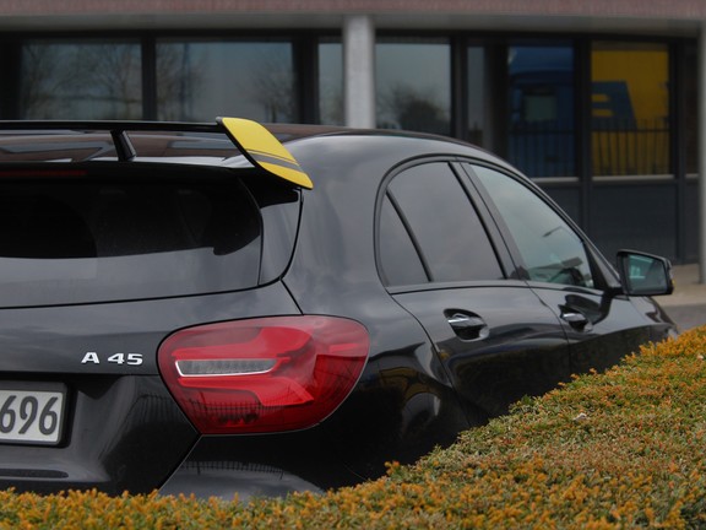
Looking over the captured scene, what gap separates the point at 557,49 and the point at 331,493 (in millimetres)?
15361

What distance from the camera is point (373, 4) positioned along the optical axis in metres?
14.3

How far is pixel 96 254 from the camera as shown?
291 centimetres

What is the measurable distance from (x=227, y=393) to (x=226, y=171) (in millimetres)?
551

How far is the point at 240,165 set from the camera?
289 centimetres

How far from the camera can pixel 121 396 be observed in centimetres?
275

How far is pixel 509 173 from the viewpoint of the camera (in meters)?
4.33

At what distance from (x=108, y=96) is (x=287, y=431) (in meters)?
13.7

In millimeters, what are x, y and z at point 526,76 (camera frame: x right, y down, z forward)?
(2491, -2702, 17089)

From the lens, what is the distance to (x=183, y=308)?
2.80 meters

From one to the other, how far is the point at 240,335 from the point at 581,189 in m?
15.1

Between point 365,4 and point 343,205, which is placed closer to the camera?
point 343,205

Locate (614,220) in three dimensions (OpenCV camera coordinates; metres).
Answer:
(3.89, -0.66, 17.68)

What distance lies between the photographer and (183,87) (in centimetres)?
1590

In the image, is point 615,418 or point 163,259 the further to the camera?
point 615,418

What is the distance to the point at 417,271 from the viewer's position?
11.2ft

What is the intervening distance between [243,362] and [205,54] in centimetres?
1359

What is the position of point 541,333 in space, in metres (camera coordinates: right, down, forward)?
(0.62, 0.22, 3.89)

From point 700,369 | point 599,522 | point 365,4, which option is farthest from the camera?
point 365,4

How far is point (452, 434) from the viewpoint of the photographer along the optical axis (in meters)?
3.19

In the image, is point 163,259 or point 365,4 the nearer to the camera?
point 163,259

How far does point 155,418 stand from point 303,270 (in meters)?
0.51

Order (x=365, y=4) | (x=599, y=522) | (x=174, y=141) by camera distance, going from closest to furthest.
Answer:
(x=599, y=522)
(x=174, y=141)
(x=365, y=4)
